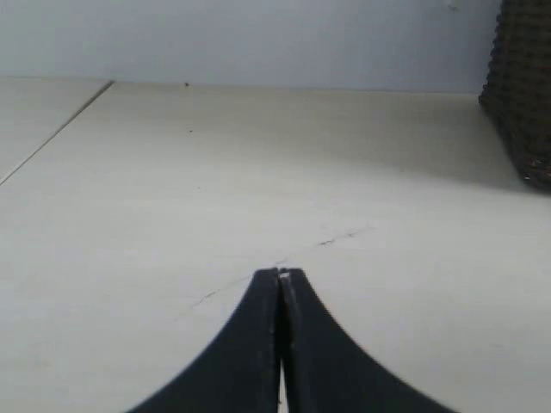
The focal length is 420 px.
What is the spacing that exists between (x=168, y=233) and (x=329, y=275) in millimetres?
154

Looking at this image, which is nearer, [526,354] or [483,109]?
[526,354]

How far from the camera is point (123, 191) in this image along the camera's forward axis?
453mm

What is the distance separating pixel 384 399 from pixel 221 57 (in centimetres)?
66.0

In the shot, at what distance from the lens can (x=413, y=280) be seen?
342 mm

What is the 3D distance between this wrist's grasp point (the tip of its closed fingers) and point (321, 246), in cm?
26.2

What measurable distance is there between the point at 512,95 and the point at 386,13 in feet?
0.676

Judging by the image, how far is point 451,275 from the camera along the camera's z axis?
13.66 inches

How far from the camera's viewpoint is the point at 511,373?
276 millimetres

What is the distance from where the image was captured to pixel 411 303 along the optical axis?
0.324m

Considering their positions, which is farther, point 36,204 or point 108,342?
point 36,204

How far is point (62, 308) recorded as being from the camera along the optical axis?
327 millimetres

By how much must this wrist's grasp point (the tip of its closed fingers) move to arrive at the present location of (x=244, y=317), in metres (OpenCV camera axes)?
(-0.008, -0.005, -0.031)

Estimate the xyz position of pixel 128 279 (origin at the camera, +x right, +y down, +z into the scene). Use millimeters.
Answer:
(-119, 75, 350)

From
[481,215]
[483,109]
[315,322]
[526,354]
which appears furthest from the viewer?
[483,109]

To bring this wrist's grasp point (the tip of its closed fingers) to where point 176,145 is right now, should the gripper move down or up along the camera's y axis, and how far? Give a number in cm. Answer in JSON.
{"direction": "up", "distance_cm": 8.4}

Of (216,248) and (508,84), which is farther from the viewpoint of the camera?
(508,84)

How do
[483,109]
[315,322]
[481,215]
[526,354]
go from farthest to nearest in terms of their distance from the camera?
[483,109] → [481,215] → [526,354] → [315,322]

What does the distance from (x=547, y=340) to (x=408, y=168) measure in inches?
8.99

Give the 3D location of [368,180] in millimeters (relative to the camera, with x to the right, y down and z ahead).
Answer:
(103, -8, 463)

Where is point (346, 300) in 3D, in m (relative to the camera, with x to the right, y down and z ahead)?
(0.056, 0.087, 0.327)

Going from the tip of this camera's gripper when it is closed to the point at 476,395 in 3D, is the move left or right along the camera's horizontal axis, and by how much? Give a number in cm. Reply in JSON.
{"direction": "right", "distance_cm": 12.4}

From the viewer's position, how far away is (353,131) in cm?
55.8

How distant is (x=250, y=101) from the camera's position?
2.117ft

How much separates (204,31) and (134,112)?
0.164 m

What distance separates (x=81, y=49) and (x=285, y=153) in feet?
1.354

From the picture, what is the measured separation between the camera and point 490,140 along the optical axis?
20.86 inches
